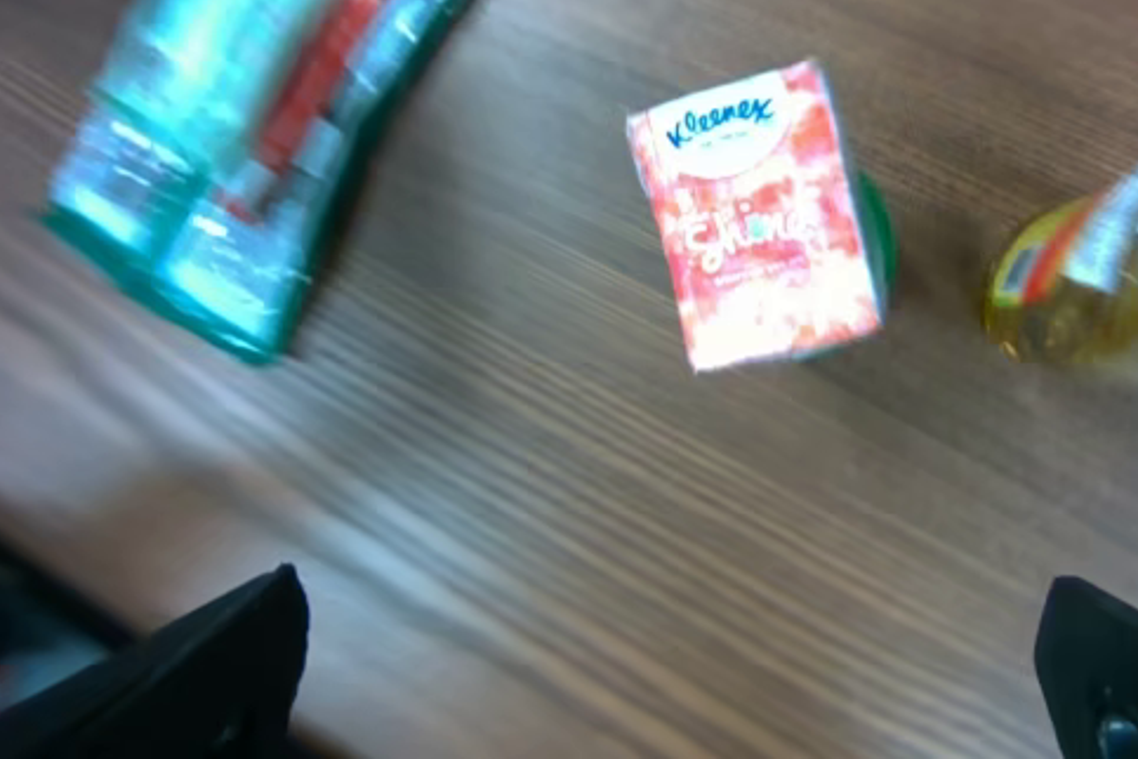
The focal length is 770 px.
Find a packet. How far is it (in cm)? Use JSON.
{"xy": [769, 215], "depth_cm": 20.1}
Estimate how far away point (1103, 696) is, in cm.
8.0
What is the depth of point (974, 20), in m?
0.292
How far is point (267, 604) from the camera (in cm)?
8.7
